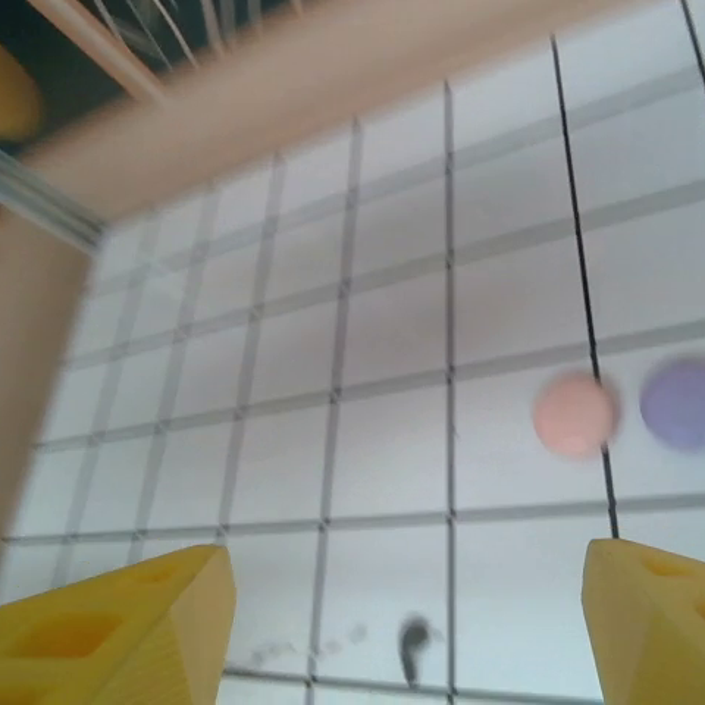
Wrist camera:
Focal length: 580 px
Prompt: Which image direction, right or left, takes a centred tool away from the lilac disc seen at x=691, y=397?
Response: left

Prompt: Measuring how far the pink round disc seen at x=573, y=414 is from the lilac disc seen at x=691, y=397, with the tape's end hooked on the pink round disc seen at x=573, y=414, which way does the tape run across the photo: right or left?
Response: right

